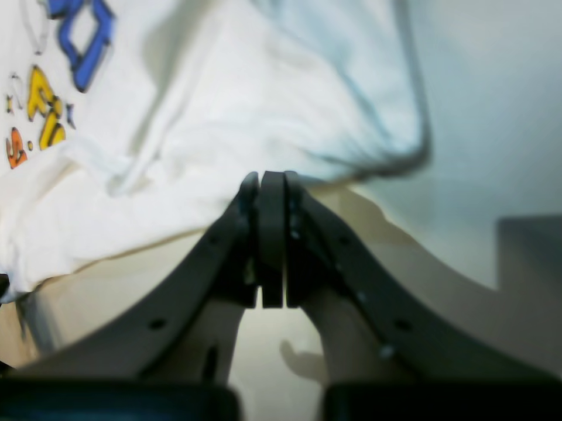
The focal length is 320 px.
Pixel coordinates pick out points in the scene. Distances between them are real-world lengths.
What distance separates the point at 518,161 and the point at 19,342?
577 mm

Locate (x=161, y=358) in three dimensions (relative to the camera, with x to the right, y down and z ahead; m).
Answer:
(-0.019, 0.024, 0.052)

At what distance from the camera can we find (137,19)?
20.7cm

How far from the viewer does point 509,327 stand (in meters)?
0.117

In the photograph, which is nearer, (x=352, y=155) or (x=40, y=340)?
(x=352, y=155)

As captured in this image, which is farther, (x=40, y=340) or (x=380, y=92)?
(x=40, y=340)

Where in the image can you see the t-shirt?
(204, 117)

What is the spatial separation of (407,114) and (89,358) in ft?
0.423

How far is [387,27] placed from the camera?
0.423 ft

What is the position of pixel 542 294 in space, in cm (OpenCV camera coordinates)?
(9.4, 3.0, 10.9)

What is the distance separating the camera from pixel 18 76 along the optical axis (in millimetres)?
322

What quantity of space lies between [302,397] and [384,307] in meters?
0.146

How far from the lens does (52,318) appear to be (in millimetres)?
359

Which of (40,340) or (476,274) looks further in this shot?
(40,340)

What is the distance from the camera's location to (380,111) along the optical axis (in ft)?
0.443

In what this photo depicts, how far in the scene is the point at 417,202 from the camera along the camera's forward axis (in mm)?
131

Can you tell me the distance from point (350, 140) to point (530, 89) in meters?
0.067

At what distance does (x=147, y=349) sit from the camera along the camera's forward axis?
0.176 feet
